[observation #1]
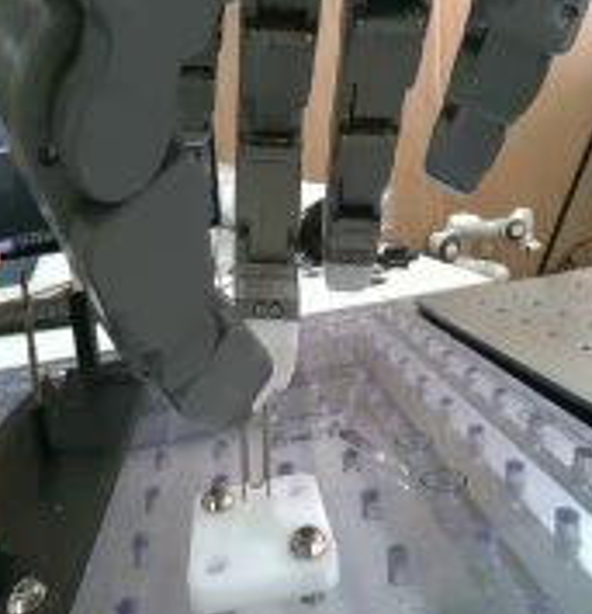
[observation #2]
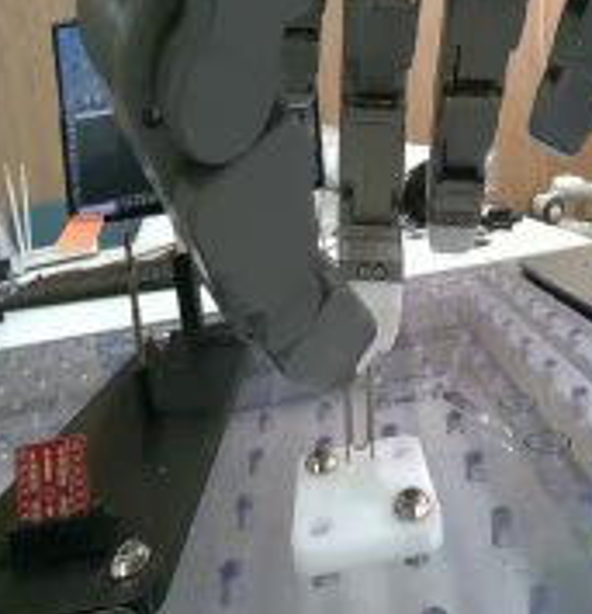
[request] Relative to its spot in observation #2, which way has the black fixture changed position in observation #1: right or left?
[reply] Left
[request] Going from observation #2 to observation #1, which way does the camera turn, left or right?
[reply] Right
